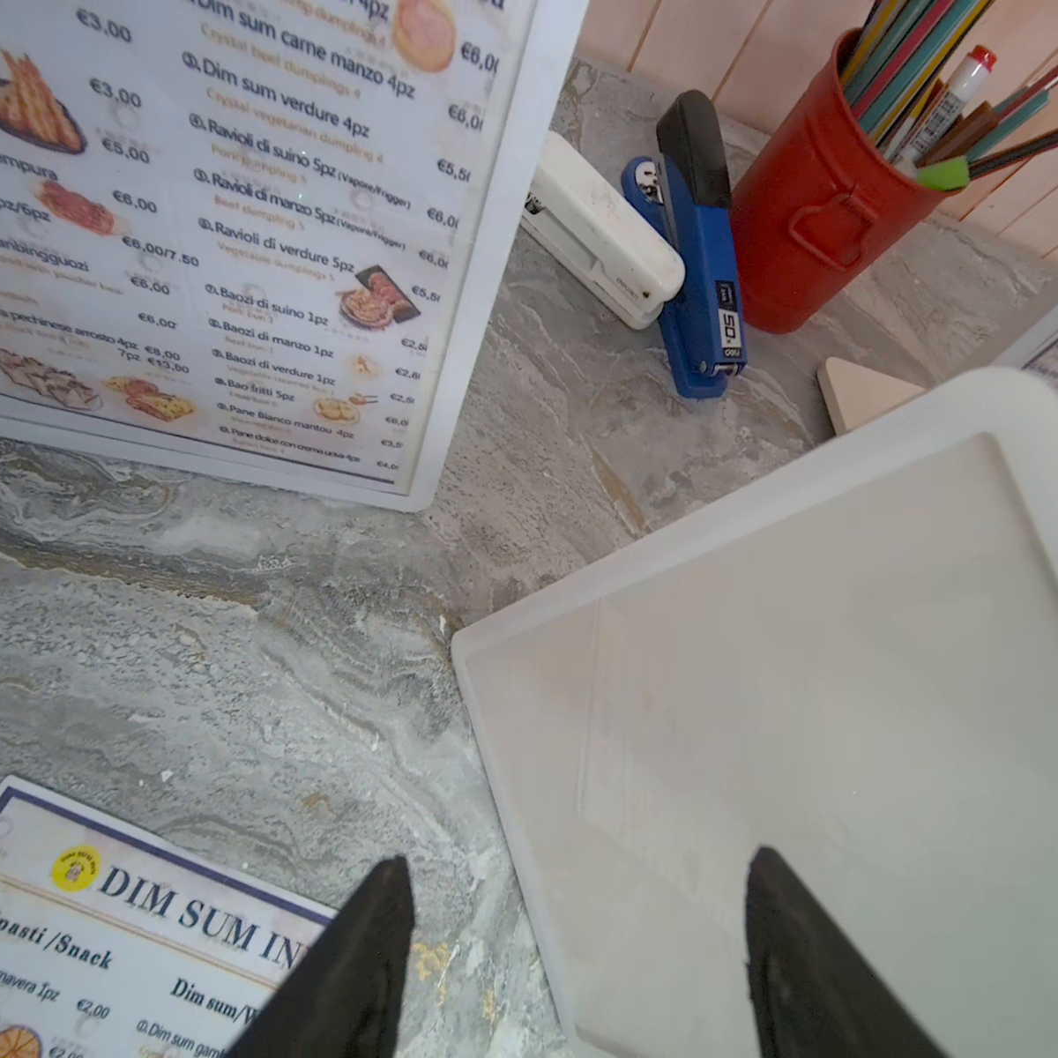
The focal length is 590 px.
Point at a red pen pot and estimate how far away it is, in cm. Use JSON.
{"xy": [824, 204], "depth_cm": 30.2}
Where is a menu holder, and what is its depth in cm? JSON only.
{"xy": [177, 214], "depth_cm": 15.7}
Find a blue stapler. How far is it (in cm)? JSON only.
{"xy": [677, 189], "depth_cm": 33.0}
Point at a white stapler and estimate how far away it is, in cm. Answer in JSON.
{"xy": [584, 222], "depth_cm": 30.7}
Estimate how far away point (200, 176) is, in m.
0.15
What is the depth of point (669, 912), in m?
0.18
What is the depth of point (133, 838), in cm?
20.4
